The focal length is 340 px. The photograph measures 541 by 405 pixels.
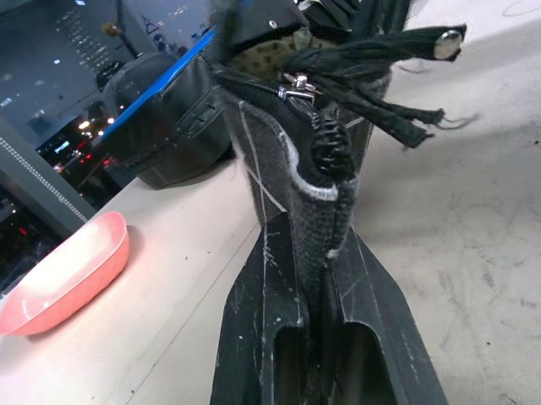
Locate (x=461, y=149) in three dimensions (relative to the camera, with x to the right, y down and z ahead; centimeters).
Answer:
(12.2, -3.5, 21.0)

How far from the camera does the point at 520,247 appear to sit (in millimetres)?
141

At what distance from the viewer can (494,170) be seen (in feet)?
0.60

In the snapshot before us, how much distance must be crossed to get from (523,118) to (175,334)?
10.22 inches

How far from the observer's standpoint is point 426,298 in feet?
0.48

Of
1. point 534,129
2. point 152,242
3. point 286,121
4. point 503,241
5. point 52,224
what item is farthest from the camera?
point 52,224

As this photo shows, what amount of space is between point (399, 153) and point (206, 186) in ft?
0.77

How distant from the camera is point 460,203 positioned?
0.18 m

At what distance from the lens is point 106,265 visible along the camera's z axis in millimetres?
313

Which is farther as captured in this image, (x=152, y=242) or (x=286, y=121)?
(x=152, y=242)

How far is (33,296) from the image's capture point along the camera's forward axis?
0.35m

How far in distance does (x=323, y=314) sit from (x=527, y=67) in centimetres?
28.1

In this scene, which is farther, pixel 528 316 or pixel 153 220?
pixel 153 220

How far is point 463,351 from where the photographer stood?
123 millimetres

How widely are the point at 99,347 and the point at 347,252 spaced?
26.0 centimetres

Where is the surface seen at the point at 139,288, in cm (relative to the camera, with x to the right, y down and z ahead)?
(-11.6, 7.4, 29.6)

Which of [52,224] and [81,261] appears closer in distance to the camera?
[81,261]

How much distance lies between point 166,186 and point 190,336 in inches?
12.16

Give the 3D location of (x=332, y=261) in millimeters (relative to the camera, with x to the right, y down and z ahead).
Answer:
(12, 11, 65)

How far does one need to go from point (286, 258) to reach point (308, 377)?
2.4 centimetres

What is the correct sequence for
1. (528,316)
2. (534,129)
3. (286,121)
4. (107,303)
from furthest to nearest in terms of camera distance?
(107,303)
(534,129)
(528,316)
(286,121)

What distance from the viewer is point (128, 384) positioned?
0.20 m

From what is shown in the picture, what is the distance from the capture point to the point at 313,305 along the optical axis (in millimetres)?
67
